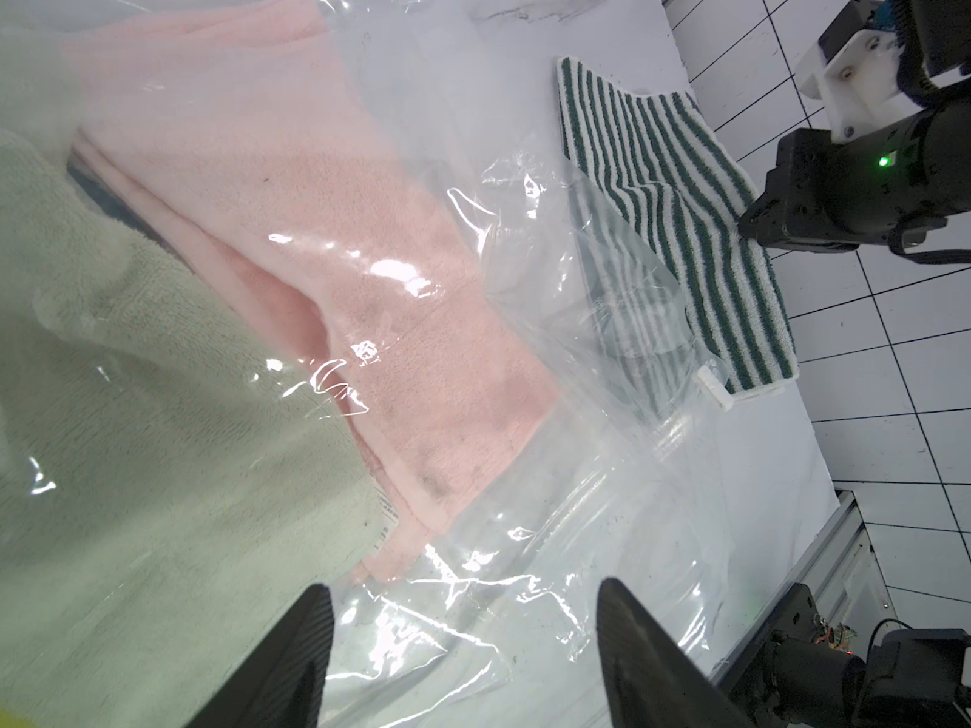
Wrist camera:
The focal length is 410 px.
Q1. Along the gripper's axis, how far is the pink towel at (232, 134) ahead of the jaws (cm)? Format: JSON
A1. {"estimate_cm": 18}

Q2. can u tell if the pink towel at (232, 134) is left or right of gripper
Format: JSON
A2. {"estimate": "left"}

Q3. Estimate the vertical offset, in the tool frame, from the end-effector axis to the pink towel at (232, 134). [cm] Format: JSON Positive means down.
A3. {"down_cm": -9}

